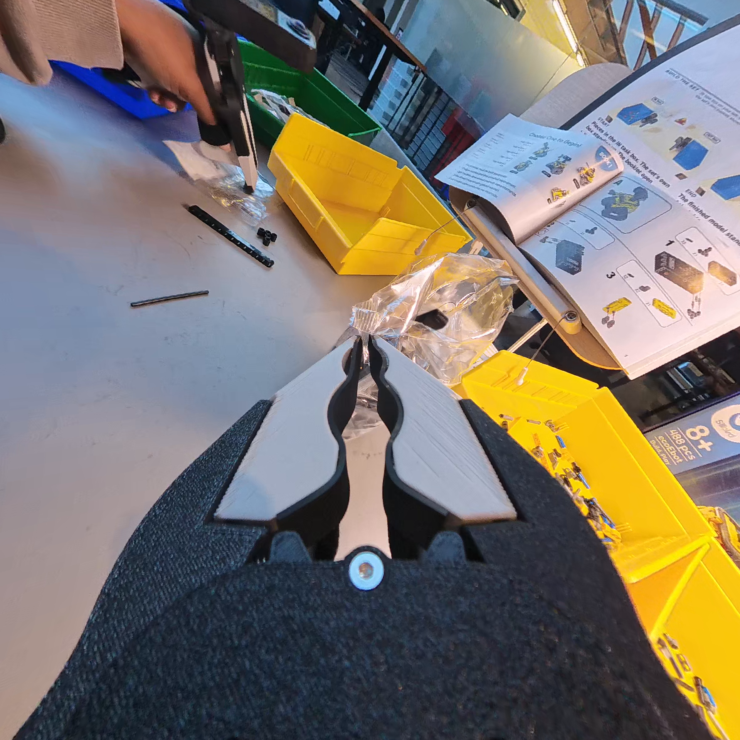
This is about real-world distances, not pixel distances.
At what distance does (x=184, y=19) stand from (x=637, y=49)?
487.0cm

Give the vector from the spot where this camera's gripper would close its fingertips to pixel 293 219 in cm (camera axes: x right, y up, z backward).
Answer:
(-11.3, 21.0, -31.0)

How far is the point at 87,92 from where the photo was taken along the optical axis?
1.205ft

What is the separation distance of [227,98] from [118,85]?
0.15 meters

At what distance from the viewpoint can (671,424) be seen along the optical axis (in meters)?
0.42

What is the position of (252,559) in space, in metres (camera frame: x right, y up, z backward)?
(-0.022, -0.035, -0.057)

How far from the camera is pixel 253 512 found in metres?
0.06

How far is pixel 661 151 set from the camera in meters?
0.33

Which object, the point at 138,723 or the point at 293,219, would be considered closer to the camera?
the point at 138,723

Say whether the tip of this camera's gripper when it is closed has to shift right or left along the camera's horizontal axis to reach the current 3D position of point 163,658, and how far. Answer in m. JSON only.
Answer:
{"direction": "left", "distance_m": 0.028}

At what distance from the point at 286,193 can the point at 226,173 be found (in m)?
0.08

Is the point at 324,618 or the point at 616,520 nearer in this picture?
the point at 324,618

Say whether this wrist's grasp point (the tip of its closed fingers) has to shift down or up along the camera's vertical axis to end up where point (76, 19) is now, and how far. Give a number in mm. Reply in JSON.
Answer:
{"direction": "up", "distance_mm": 270}

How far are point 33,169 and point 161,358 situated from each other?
21.2 cm

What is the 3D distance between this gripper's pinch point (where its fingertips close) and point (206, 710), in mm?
129

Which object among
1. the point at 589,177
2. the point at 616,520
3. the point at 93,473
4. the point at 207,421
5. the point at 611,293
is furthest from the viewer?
the point at 616,520

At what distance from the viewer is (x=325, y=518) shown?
7.1 centimetres

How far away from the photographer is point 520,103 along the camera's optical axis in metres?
3.69

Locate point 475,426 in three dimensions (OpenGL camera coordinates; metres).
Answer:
(0.029, -0.016, -0.086)

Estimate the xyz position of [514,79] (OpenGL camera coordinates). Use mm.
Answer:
(1722, 3459, -3693)

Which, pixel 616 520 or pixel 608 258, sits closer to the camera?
pixel 608 258

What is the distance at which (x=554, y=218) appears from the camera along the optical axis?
360mm

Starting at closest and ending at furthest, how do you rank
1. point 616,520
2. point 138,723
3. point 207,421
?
point 138,723 < point 207,421 < point 616,520

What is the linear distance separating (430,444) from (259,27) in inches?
16.39

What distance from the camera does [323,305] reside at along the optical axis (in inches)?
15.01

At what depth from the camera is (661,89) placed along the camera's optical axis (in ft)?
1.13

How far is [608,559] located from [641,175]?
17.65 inches
